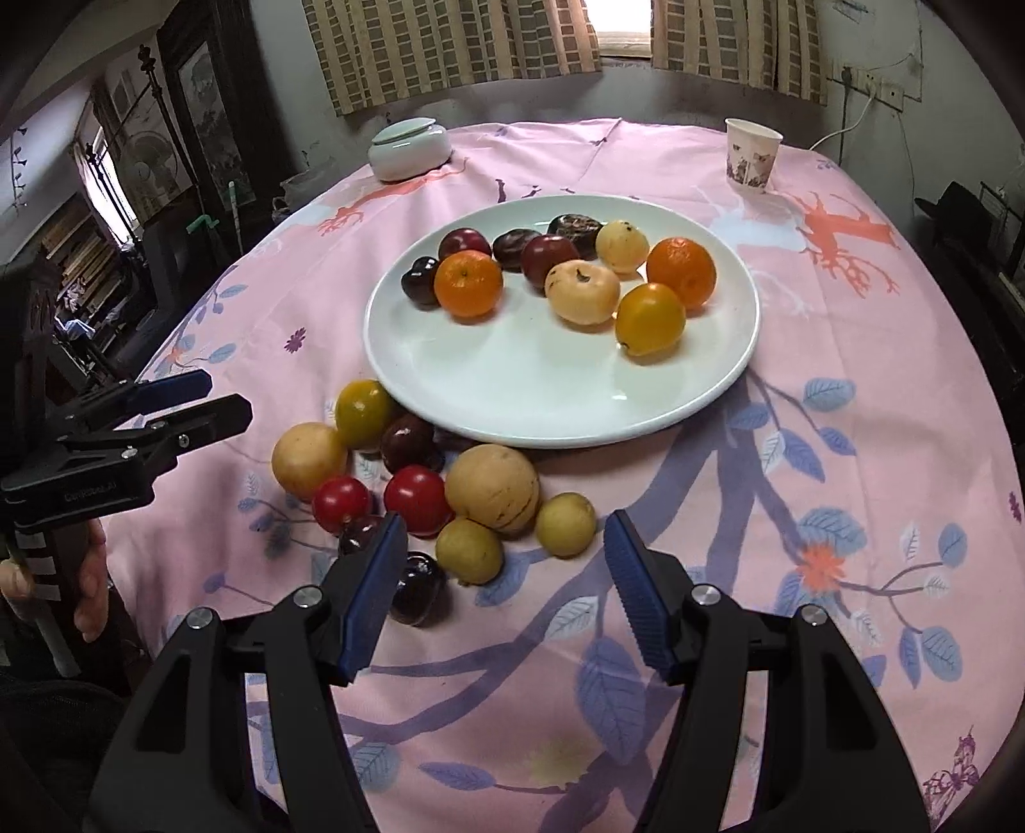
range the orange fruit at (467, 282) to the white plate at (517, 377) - 7.0 centimetres.
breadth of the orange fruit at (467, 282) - 4.5 centimetres.
